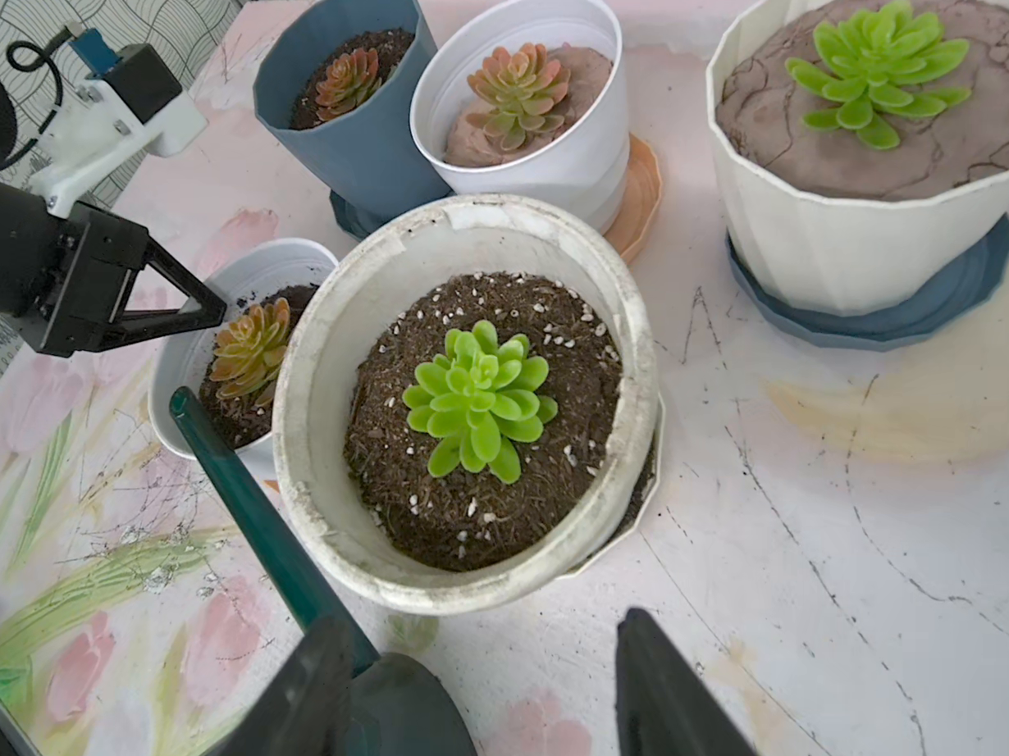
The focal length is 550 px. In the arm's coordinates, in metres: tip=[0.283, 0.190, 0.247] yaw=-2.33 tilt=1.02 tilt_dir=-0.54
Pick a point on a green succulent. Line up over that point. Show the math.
Green succulent: at (474, 400)
Where the gripper would land: (628, 659)
Error right in the image: about -0.035 m
Error up in the image: about 0.084 m
Image right, in the arm's axes = (cos(yaw), sin(yaw)) = (cos(-2.33), sin(-2.33)) = (-0.688, -0.725)
Image up, in the arm's axes = (-sin(yaw), cos(yaw)) = (0.725, -0.688)
Move = error right * image right + error up * image up = -0.035 * (-0.688, -0.725) + 0.084 * (0.725, -0.688) = (0.085, -0.032) m
Target = tip + move = (0.283, 0.190) + (0.085, -0.032) = (0.368, 0.158) m
Length of the move = sqrt(0.085^2 + (-0.032)^2) = 0.091 m
Lined up already (within 0.02 m)? 0.091 >= 0.02, so no
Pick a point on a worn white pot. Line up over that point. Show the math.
Worn white pot: at (485, 232)
Where the gripper would land: (628, 659)
Error right in the image: about -0.028 m
Error up in the image: about 0.157 m
Image right, in the arm's axes = (cos(yaw), sin(yaw)) = (cos(-2.33), sin(-2.33)) = (-0.688, -0.725)
Image up, in the arm's axes = (-sin(yaw), cos(yaw)) = (0.725, -0.688)
Move = error right * image right + error up * image up = -0.028 * (-0.688, -0.725) + 0.157 * (0.725, -0.688) = (0.133, -0.088) m
Target = tip + move = (0.283, 0.190) + (0.133, -0.088) = (0.416, 0.102) m
Length of the move = sqrt(0.133^2 + (-0.088)^2) = 0.159 m
Lined up already (within 0.02 m)? 0.159 >= 0.02, so no
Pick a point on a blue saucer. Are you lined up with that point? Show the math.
Blue saucer: at (961, 287)
Where the gripper would land: (628, 659)
Error right in the image: about 0.192 m
Error up in the image: about 0.157 m
Image right, in the arm's axes = (cos(yaw), sin(yaw)) = (cos(-2.33), sin(-2.33)) = (-0.688, -0.725)
Image up, in the arm's axes = (-sin(yaw), cos(yaw)) = (0.725, -0.688)
Move = error right * image right + error up * image up = 0.192 * (-0.688, -0.725) + 0.157 * (0.725, -0.688) = (-0.018, -0.247) m
Target = tip + move = (0.283, 0.190) + (-0.018, -0.247) = (0.265, -0.057) m
Length of the move = sqrt((-0.018)^2 + (-0.247)^2) = 0.248 m
Lined up (within 0.02 m)? 0.248 >= 0.02, so no
